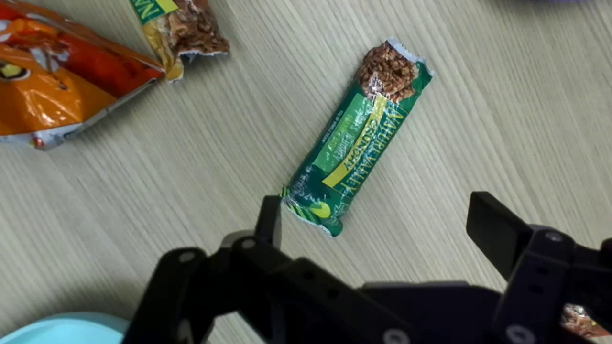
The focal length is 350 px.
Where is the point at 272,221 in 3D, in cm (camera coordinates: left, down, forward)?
(1.4, 1.9, 13.3)

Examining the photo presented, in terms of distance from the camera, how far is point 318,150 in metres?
0.222

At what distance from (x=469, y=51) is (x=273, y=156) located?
0.500 feet

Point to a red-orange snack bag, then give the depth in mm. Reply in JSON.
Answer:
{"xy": [61, 86], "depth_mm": 185}

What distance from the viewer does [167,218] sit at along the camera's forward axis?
0.813 feet

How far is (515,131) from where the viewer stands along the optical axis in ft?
0.820

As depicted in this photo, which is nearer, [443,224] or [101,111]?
[101,111]

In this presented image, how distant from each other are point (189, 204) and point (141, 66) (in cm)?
9.5

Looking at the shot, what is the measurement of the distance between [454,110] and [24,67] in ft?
0.837

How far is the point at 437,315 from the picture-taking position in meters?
0.087

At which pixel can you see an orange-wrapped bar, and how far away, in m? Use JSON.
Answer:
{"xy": [186, 29], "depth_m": 0.206}

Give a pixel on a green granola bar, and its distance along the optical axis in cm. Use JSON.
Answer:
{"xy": [358, 138], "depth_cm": 21.9}

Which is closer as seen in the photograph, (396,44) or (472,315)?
(472,315)

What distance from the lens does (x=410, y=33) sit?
236mm

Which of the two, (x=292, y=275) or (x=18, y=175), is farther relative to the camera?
(x=18, y=175)

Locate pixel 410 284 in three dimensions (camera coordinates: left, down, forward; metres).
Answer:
(-0.029, 0.032, 0.101)

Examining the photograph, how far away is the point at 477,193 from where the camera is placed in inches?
6.07

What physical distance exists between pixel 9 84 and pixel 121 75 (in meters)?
0.051

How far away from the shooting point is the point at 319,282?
9.1 cm

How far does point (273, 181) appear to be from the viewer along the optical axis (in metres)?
0.248
